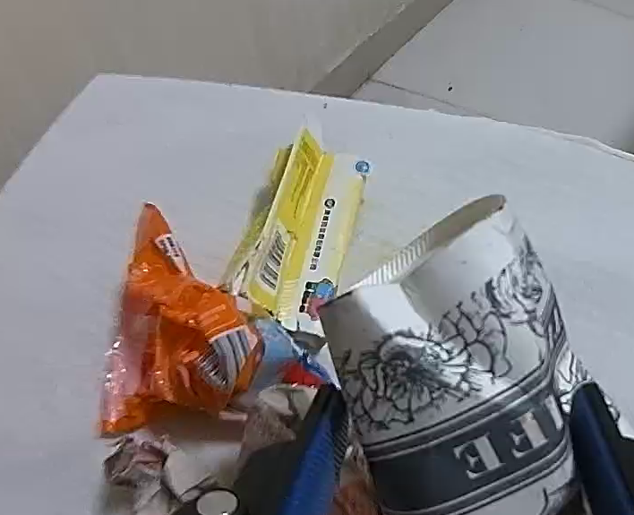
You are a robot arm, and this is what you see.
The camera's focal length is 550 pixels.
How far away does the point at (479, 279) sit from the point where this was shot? 97mm.
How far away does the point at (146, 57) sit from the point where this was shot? 674mm.
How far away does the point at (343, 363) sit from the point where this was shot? 103mm.
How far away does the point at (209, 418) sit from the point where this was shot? 275mm.
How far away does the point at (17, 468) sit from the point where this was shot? 275mm.
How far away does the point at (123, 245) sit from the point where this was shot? 353mm.
